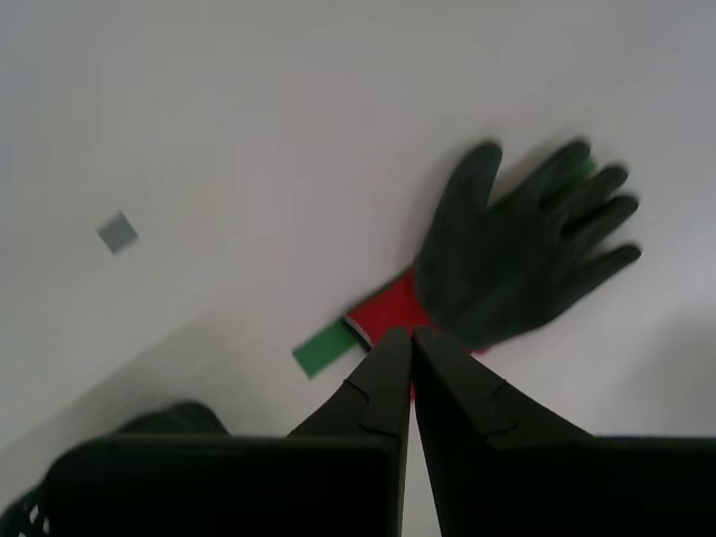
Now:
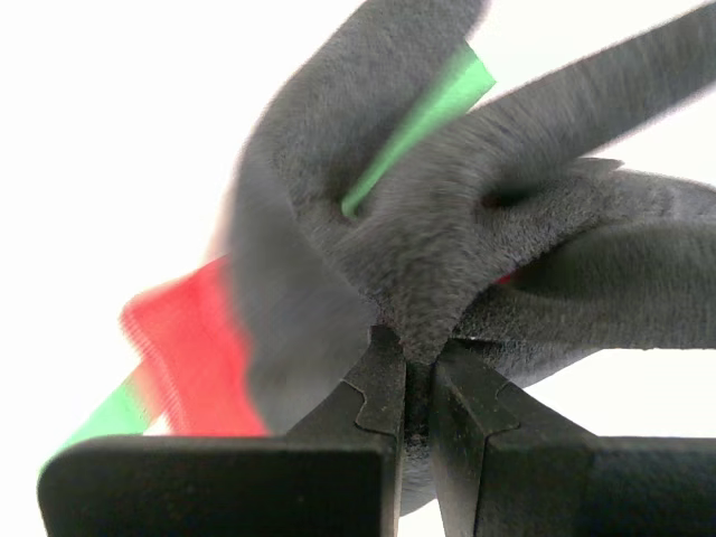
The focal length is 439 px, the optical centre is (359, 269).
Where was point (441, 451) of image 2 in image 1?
on the gripper
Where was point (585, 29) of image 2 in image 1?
[640, 152]
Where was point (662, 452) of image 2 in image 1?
on the gripper
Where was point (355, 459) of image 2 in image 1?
on the gripper
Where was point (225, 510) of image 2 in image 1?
on the gripper
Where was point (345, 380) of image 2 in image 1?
on the gripper
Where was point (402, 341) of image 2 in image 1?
on the gripper
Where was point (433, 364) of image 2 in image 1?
on the gripper
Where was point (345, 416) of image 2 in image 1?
on the gripper
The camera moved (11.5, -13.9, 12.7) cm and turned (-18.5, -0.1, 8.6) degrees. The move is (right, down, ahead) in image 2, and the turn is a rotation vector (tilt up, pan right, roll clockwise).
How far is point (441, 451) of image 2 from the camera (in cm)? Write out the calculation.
Match in image 1: it moves with the camera, so can't triangulate
Depth by eye ≈ 7.7 cm
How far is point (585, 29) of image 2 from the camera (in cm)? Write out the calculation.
Match in image 1: (640, 152)
Lens distortion: small
Without the rotation = (640, 152) rotated by (18.5, 0.1, -8.6) degrees = (655, -73)
Disparity in y = -73 - 29 = -102 px
Pixels from centre = -73 - 269 = -342 px
Depth = (focal length × move down - pixels from centre × move ahead) / disparity = (439 × (-13.9) - (-342) × 12.7) / (-102) = (-6102.1 - (-4343.4)) / (-102) = -1758.7 / (-102) = 17.2 cm
